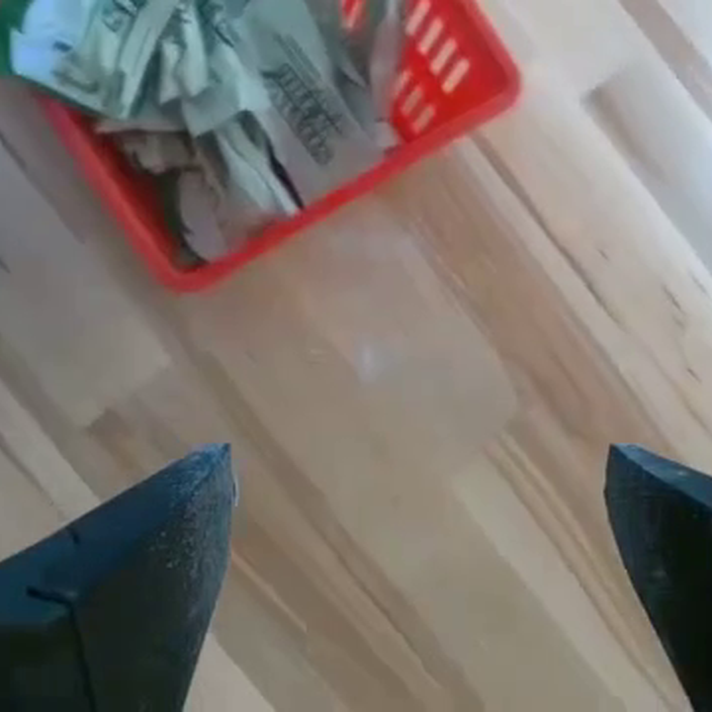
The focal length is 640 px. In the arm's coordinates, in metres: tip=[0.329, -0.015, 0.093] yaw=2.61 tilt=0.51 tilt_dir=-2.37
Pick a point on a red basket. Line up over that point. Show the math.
Red basket: pixel (461, 78)
Going straight down, the gripper lands at: (351, 455)
Gap right in the image ≈ 0.027 m
Gap up in the image ≈ 0.111 m
Image right, in the arm's axes = (cos(yaw), sin(yaw)) = (cos(2.61), sin(2.61)) = (-0.862, 0.507)
Image up, in the arm's axes = (-sin(yaw), cos(yaw)) = (-0.507, -0.862)
Move = gap right × image right + gap up × image up = 0.027 × (-0.862, 0.507) + 0.111 × (-0.507, -0.862) = (-0.080, -0.082) m
Goal = tip + move = (0.329, -0.015) + (-0.080, -0.082) = (0.249, -0.097) m
Length of the move = √((-0.080)² + (-0.082)²) = 0.115 m
Lined up before moving (within 0.02 m)? 0.115 ≥ 0.02, so no
